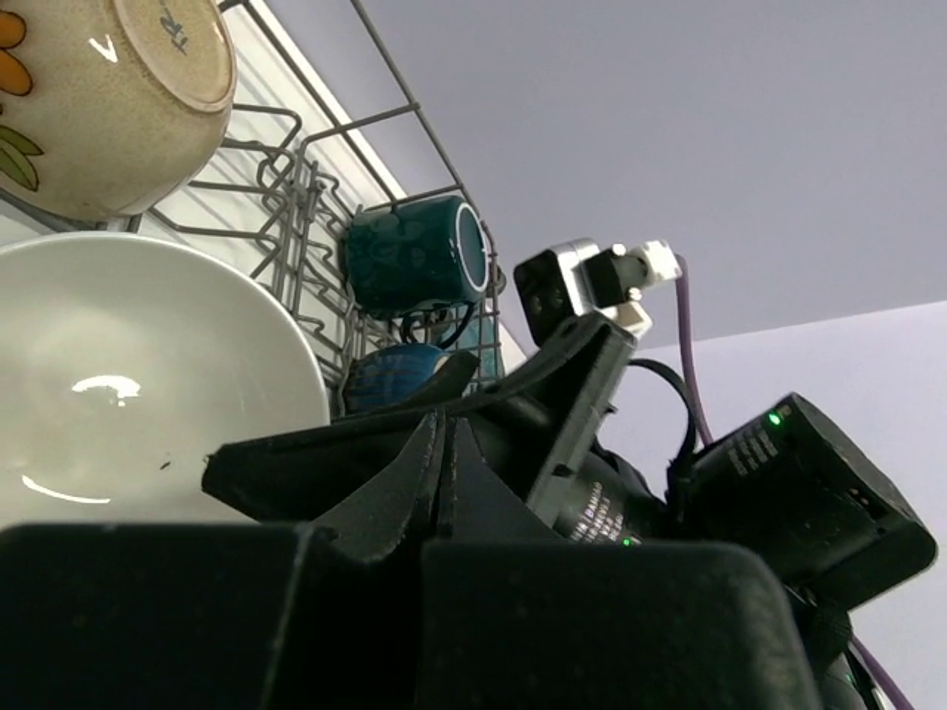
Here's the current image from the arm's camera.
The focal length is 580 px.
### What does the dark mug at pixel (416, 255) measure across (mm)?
I'd estimate 112 mm.

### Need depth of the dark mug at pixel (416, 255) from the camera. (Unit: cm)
I'd estimate 41.8 cm.

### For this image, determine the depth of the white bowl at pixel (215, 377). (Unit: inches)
7.5 in, roughly.

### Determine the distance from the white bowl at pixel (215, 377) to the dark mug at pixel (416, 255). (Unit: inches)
Around 9.7 in, point to point.

